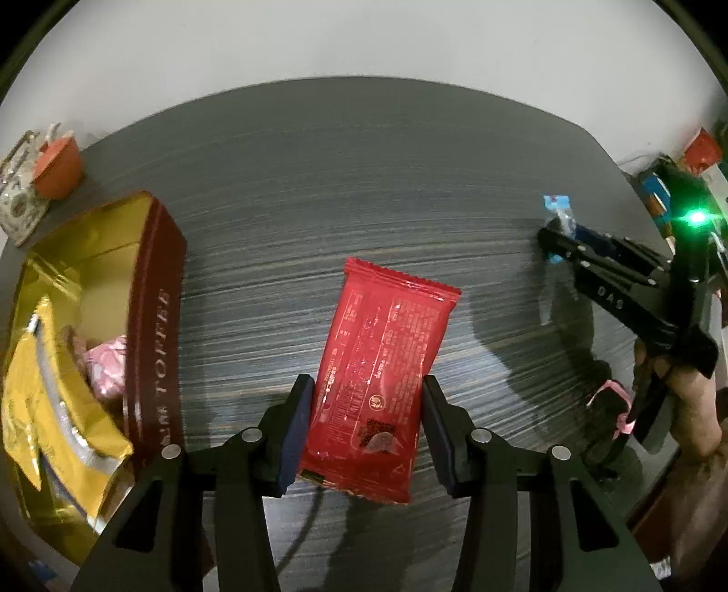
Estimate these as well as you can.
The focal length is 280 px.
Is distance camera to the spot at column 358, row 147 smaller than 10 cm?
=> no
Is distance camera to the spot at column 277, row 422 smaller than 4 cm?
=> no
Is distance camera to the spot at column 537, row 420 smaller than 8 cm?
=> no
